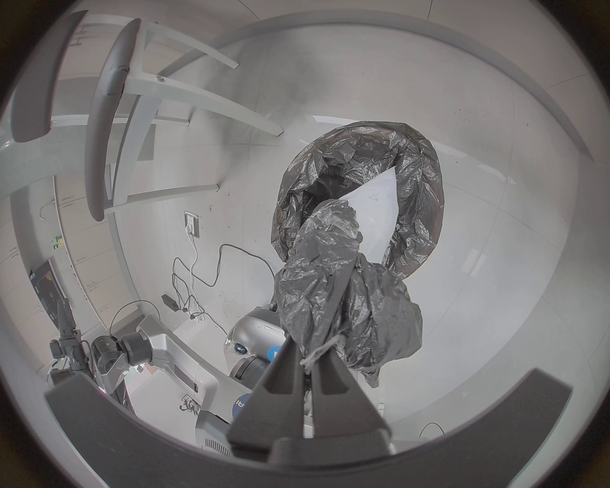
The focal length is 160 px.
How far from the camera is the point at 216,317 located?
93.5 cm

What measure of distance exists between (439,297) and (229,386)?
0.639 m

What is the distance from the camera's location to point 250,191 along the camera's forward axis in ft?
1.783

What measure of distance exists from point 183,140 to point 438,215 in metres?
0.951

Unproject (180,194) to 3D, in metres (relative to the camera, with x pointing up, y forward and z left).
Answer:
(0.163, 0.447, 0.408)

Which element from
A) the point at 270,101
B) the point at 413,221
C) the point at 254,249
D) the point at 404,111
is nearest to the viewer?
the point at 413,221

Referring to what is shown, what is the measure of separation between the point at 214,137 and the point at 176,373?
0.778 meters

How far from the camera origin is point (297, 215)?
0.235 meters

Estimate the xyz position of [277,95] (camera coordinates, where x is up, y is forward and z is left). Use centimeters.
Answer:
(46.4, 40.1, 8.6)

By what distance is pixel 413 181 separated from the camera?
0.574 ft

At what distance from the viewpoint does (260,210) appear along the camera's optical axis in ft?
1.819

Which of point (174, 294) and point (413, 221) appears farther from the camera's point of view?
point (174, 294)

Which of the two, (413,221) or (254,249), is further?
(254,249)

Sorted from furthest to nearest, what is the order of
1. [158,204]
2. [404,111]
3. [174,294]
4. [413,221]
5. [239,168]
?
[174,294] → [158,204] → [239,168] → [404,111] → [413,221]

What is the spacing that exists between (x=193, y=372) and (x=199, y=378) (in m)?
0.022

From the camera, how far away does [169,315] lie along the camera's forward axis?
1397mm

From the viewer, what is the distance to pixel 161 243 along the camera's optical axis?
919mm

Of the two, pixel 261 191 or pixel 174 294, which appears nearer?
pixel 261 191

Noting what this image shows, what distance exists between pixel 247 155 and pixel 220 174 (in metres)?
0.151

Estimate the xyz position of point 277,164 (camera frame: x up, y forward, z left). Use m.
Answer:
(0.250, 0.481, 0.086)

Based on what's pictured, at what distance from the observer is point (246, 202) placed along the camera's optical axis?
0.565 meters

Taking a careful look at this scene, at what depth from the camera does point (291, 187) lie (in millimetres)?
212

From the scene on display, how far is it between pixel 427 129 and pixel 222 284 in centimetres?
101.2
